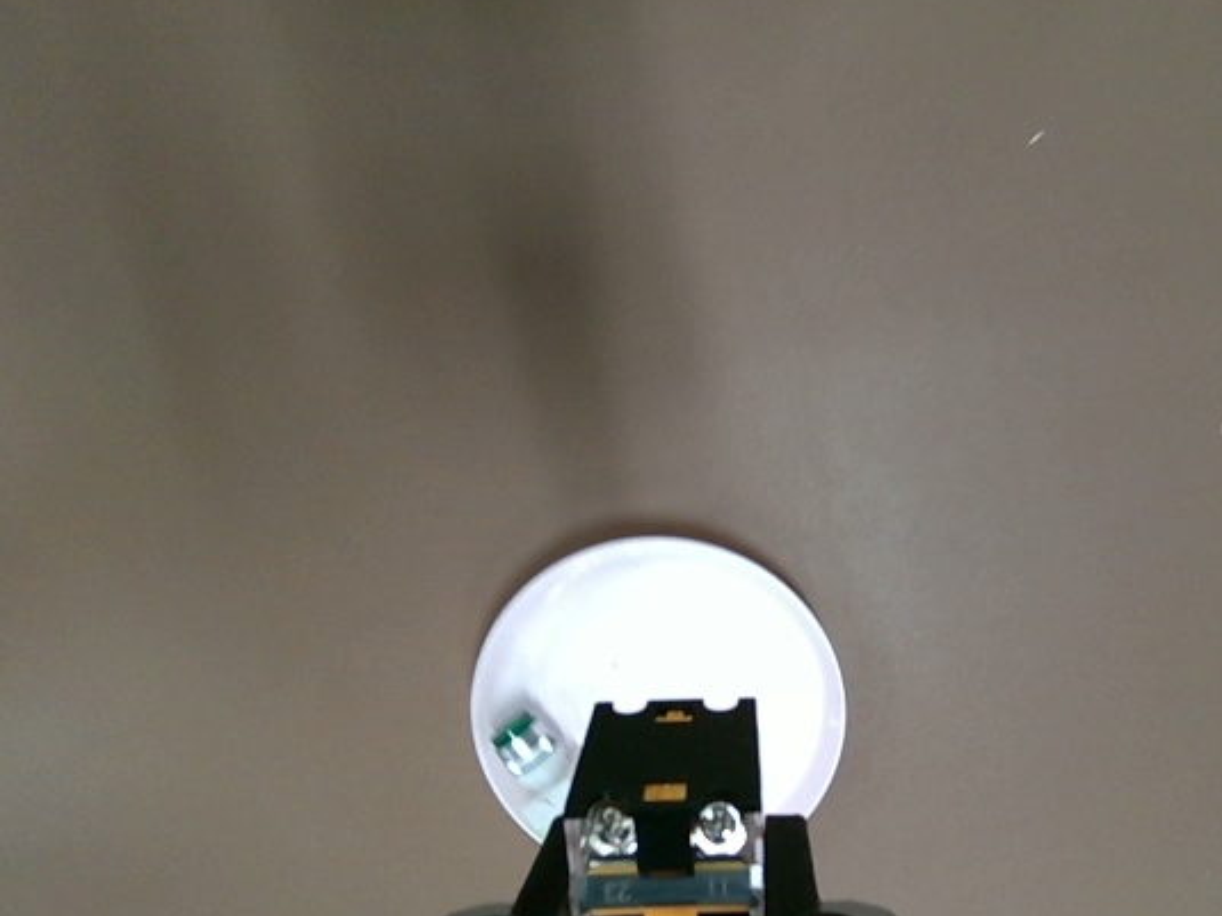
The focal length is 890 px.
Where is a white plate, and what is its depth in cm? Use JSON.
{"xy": [631, 622], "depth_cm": 43.7}
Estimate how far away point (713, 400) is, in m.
0.418
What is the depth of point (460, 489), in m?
0.424
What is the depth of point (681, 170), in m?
0.395
